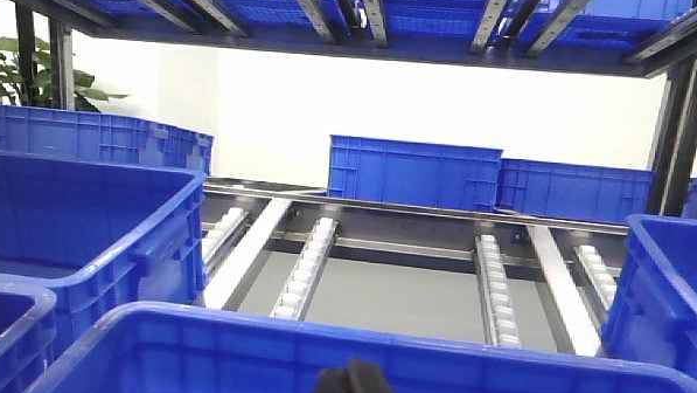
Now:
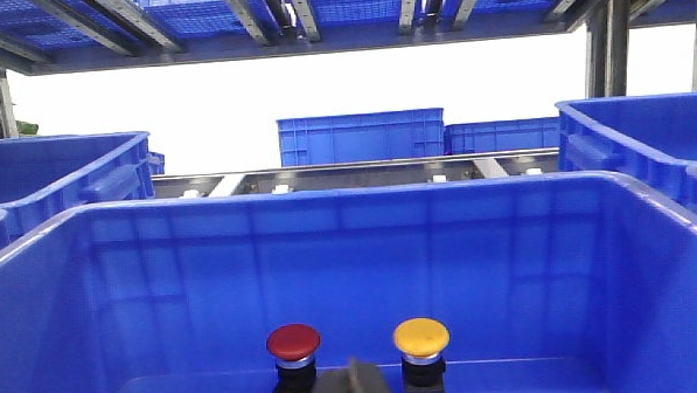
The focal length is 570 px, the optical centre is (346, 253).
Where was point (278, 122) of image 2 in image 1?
[332, 136]
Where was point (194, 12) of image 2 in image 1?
[265, 3]
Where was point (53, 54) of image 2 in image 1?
[119, 19]
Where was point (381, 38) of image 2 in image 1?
[450, 53]
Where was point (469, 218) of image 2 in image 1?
[524, 390]
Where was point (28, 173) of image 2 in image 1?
[80, 192]
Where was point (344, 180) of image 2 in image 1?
[391, 222]
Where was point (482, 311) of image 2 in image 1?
out of view
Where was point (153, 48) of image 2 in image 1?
[218, 29]
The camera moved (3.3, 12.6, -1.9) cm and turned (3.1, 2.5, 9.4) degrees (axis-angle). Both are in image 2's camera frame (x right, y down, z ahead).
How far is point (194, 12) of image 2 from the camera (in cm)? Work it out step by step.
Match in image 1: (265, 3)
Lens distortion: small
With the camera's turn undone = (265, 3) rotated by (-3.1, -2.5, -9.4) degrees = (205, 55)
Parallax in y = 55 - 12 = 43 px
Pixels from centre = 55 - 253 = -198 px
Depth = (focal length * move down - pixels from centre * move ahead) / parallax = (570 * 12.6 - (-198) * (-1.9)) / 43 = (7182 - 376.2) / 43 = 6805.8 / 43 = 158.3 cm
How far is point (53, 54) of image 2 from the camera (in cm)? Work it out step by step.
Match in image 1: (119, 19)
Lens distortion: small
With the camera's turn undone = (119, 19) rotated by (-3.1, -2.5, -9.4) degrees = (61, 92)
Parallax in y = 92 - 54 = 38 px
Pixels from centre = 92 - 253 = -161 px
Depth = (focal length * move down - pixels from centre * move ahead) / parallax = (570 * 12.6 - (-161) * (-1.9)) / 38 = (7182 - 305.9) / 38 = 6876.1 / 38 = 181.0 cm
